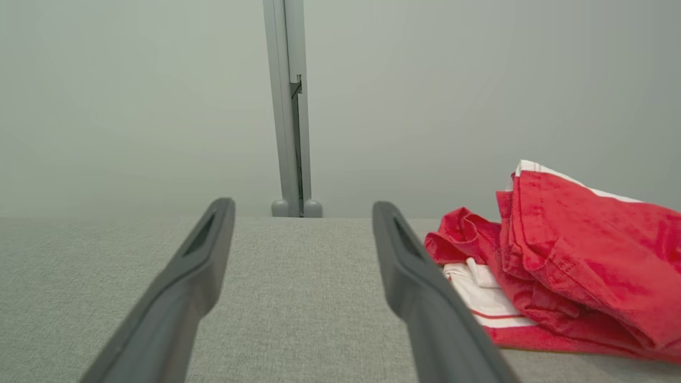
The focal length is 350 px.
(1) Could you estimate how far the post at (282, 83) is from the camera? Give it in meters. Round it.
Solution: 0.65 m.
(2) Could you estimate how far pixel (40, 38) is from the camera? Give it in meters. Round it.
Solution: 0.62 m.
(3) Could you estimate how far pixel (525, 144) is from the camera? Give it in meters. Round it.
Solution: 0.68 m.
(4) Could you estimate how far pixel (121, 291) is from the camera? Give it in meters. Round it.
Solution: 0.31 m.
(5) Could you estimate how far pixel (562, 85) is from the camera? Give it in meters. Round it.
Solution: 0.63 m.
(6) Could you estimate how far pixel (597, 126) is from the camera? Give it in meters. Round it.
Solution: 0.66 m.
